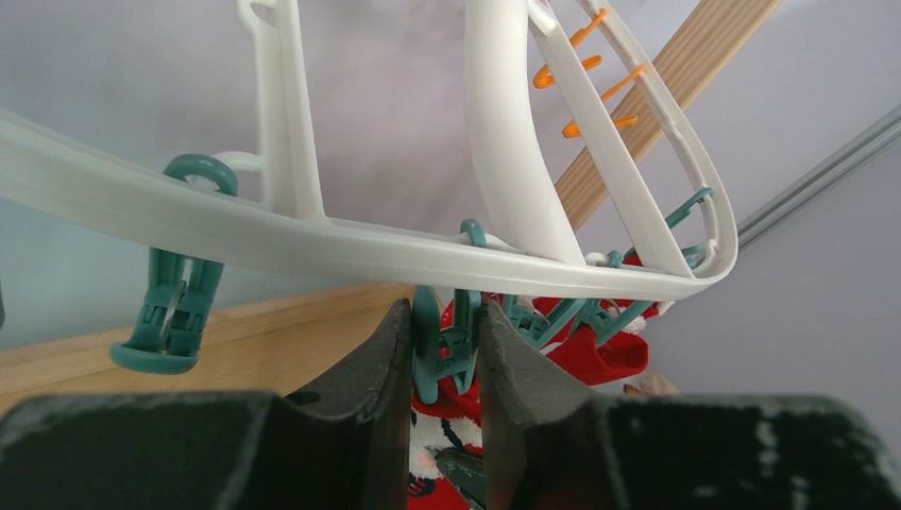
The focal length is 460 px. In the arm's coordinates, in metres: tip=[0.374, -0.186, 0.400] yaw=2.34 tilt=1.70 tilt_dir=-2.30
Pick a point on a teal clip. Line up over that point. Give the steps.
Teal clip: at (157, 351)
Where the gripper would land: (448, 311)
Error right in the picture ≈ -0.069 m
Error up in the picture ≈ -0.041 m
Picture right, in the arm's axes = (cos(yaw), sin(yaw)) = (cos(2.34), sin(2.34)) = (-0.696, 0.718)
Picture up, in the arm's axes = (-sin(yaw), cos(yaw)) = (-0.718, -0.696)
Move = error right · picture right + error up · picture up = -0.069 · (-0.696, 0.718) + (-0.041) · (-0.718, -0.696) = (0.077, -0.021) m
New position = tip + move = (0.374, -0.186) + (0.077, -0.021) = (0.451, -0.207) m
Length of the move = √(0.077² + (-0.021)²) = 0.080 m
Lined up before moving (within 0.02 m)? 0.080 ≥ 0.02, so no
